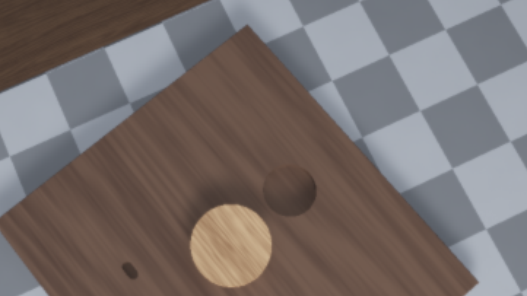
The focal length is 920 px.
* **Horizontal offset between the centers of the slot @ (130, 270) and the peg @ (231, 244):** 6.2 centimeters
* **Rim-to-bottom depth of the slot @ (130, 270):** 0.5 centimeters
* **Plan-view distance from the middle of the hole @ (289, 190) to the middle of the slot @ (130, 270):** 10.8 centimeters
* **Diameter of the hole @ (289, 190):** 3.3 centimeters
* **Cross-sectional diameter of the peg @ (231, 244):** 4.8 centimeters
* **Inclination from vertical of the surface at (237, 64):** 90 deg
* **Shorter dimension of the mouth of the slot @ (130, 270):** 0.6 centimeters
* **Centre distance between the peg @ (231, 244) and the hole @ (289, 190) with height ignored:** 5.0 centimeters
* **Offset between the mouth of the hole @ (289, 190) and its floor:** 0.7 centimeters
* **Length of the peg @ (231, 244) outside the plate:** 0.7 centimeters
